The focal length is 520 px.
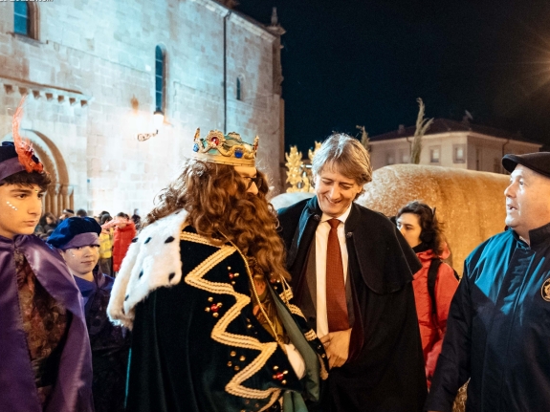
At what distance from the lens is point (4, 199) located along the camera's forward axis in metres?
2.30

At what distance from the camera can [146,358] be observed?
84.6 inches

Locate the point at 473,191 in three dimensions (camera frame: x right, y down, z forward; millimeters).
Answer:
(2493, -179, 6586)

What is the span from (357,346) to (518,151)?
46154 mm

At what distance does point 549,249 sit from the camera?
2.28 meters

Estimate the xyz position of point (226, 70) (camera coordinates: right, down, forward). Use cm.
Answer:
(-217, -604, 2312)

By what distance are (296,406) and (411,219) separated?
211 centimetres

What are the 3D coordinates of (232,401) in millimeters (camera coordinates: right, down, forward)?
(-169, 786, 2071)

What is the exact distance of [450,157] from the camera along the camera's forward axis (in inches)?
1506

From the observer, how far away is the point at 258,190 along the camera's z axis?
2.51m

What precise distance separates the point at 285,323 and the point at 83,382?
97cm

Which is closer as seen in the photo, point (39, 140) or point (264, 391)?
point (264, 391)

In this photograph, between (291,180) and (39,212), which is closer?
(39,212)

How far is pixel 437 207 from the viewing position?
20.0 feet

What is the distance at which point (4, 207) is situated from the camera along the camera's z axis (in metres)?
2.30

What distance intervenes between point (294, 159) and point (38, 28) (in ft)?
25.7

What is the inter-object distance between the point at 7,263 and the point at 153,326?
750 millimetres

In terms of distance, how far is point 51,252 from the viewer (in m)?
2.46

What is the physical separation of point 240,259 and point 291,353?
1.50 ft

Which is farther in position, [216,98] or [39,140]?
[216,98]

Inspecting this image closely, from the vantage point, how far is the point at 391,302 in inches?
112

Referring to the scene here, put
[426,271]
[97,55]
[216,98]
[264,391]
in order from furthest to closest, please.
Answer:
[216,98]
[97,55]
[426,271]
[264,391]

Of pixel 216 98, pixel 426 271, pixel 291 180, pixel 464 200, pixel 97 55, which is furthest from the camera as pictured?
pixel 216 98
